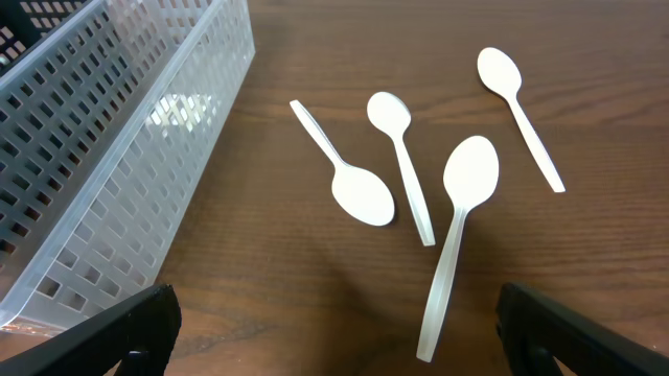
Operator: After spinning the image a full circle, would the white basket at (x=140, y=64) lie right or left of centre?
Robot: left
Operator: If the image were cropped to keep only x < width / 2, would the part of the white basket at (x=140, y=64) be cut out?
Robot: no
